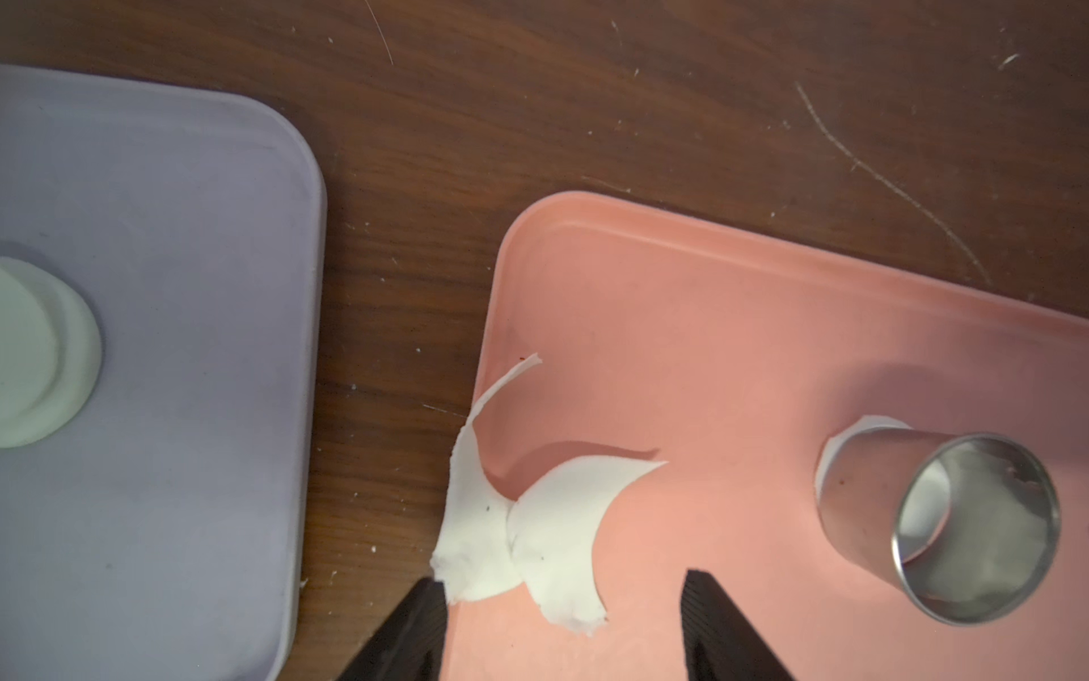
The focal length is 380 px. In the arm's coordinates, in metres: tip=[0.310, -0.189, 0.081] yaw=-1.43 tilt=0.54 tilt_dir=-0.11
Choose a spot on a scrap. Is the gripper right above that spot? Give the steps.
Scrap: at (530, 529)
Where the gripper would land: (523, 505)
Offset right in the image ≈ 0.003 m
Offset up in the image ≈ -0.008 m
Image right, in the arm's axes = (cos(yaw), sin(yaw)) = (cos(-1.43), sin(-1.43)) = (0.140, -0.990)
Image up, in the arm's axes = (-sin(yaw), cos(yaw)) = (0.990, 0.140)
Move = offset right · image right + offset up · image up = 0.003 · (0.140, -0.990) + (-0.008) · (0.990, 0.140) = (-0.007, -0.004) m
Goal = tip + move = (0.310, -0.189) + (-0.007, -0.004) = (0.303, -0.193) m
Length of the move = √((-0.007)² + (-0.004)²) = 0.008 m
Lined up (within 0.02 m)? 0.008 < 0.02, so yes
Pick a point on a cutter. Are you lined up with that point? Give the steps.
Cutter: at (861, 495)
Where the gripper would land: (523, 505)
Offset right in the image ≈ 0.144 m
Offset up in the image ≈ 0.001 m
Image right, in the arm's axes = (cos(yaw), sin(yaw)) = (cos(-1.43), sin(-1.43)) = (0.140, -0.990)
Image up, in the arm's axes = (-sin(yaw), cos(yaw)) = (0.990, 0.140)
Move = offset right · image right + offset up · image up = 0.144 · (0.140, -0.990) + 0.001 · (0.990, 0.140) = (0.021, -0.142) m
Goal = tip + move = (0.310, -0.189) + (0.021, -0.142) = (0.331, -0.331) m
Length of the move = √(0.021² + (-0.142)²) = 0.144 m
Lined up (within 0.02 m)? 0.144 ≥ 0.02, so no
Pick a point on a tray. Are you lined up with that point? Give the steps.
Tray: at (706, 354)
Where the gripper would land: (523, 505)
Offset right in the image ≈ 0.086 m
Offset up in the image ≈ 0.059 m
Image right, in the arm's axes = (cos(yaw), sin(yaw)) = (cos(-1.43), sin(-1.43)) = (0.140, -0.990)
Image up, in the arm's axes = (-sin(yaw), cos(yaw)) = (0.990, 0.140)
Move = offset right · image right + offset up · image up = 0.086 · (0.140, -0.990) + 0.059 · (0.990, 0.140) = (0.070, -0.077) m
Goal = tip + move = (0.310, -0.189) + (0.070, -0.077) = (0.380, -0.266) m
Length of the move = √(0.070² + (-0.077)²) = 0.104 m
Lined up (within 0.02 m)? 0.104 ≥ 0.02, so no
